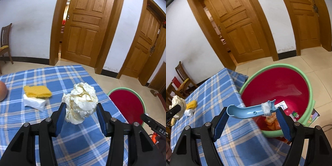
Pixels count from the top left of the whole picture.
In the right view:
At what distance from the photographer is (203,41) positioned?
1.075 m

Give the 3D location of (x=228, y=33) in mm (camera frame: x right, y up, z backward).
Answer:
(-422, 976, -1304)

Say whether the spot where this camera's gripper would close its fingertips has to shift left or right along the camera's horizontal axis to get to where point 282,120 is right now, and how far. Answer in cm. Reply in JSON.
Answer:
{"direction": "right", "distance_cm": 3.1}

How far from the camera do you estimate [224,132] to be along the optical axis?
0.162 m

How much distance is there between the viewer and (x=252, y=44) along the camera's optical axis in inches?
54.52

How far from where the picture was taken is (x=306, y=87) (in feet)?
0.618

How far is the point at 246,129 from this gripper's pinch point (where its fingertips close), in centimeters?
6.3

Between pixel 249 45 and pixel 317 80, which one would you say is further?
pixel 249 45

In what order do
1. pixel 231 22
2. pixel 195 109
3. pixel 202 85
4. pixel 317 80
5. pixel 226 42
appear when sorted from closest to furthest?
pixel 195 109, pixel 202 85, pixel 317 80, pixel 231 22, pixel 226 42

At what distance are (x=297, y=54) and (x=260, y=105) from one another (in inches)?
56.38

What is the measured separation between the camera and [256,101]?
360 mm

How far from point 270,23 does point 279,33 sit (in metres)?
0.204

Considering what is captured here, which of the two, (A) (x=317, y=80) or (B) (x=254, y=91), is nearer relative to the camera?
(B) (x=254, y=91)

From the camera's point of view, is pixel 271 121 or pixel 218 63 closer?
pixel 271 121

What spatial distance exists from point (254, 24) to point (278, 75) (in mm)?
1232

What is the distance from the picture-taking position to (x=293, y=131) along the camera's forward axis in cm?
5.8

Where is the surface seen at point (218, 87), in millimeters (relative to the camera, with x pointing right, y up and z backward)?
(-130, -20, -320)

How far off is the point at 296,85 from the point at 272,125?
0.686 feet

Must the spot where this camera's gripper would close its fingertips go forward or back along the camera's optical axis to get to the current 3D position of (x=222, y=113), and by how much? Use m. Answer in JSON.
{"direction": "back", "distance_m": 0.035}

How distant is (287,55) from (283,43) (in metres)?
0.243

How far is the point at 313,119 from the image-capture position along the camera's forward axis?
11.06 inches

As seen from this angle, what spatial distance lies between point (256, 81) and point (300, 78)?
0.561 feet

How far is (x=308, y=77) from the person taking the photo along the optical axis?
2.592 feet

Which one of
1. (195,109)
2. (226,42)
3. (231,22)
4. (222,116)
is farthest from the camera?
(226,42)

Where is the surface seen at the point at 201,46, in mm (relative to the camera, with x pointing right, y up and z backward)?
(-865, 667, -1143)

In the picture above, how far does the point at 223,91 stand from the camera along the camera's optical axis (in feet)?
0.932

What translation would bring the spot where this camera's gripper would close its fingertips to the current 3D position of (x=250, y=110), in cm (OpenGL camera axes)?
(-0.6, 0.4, 1.3)
